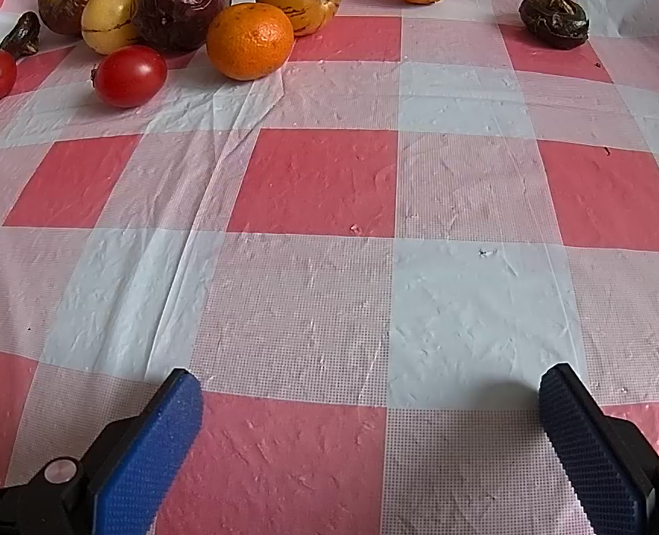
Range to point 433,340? Maybe 0.127 m.
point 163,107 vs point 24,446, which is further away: Point 163,107 is the more distant one.
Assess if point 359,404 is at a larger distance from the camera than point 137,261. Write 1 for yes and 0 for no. 0
